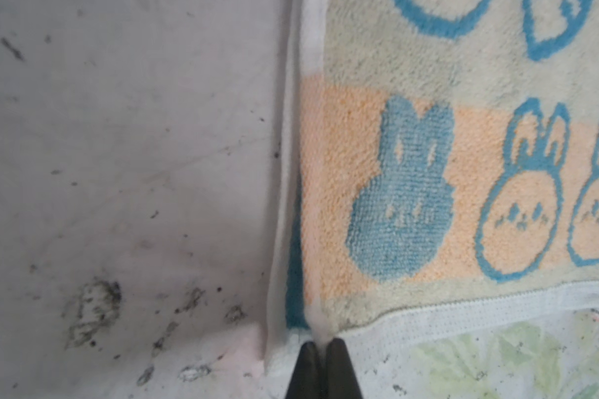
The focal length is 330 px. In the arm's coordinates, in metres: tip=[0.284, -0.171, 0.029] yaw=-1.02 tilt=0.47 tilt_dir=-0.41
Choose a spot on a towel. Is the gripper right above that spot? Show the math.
Towel: at (522, 38)
Where the gripper would land: (303, 332)
Gap right in the picture ≈ 0.076 m
Gap up in the picture ≈ 0.088 m
Picture right, in the arm's axes = (cos(yaw), sin(yaw)) = (cos(-1.02), sin(-1.02)) = (0.523, -0.852)
Picture up, in the arm's axes = (-sin(yaw), cos(yaw)) = (0.852, 0.523)
Move = gap right × picture right + gap up × picture up = 0.076 × (0.523, -0.852) + 0.088 × (0.852, 0.523) = (0.115, -0.019) m
Goal = tip + move = (0.284, -0.171) + (0.115, -0.019) = (0.399, -0.190) m
Length of the move = √(0.115² + (-0.019)²) = 0.117 m
Lined up (within 0.02 m)? 0.117 ≥ 0.02, so no
